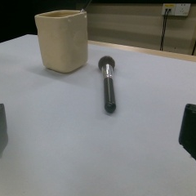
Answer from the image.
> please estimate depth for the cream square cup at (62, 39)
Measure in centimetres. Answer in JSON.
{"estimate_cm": 31.4}
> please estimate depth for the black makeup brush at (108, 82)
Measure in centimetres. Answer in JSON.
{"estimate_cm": 29.4}
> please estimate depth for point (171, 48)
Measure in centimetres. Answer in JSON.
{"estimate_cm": 144.5}
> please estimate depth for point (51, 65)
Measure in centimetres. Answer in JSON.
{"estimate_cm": 35.9}
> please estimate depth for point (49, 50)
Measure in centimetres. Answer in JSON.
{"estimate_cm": 34.0}
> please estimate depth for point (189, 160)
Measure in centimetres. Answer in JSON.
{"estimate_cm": 18.8}
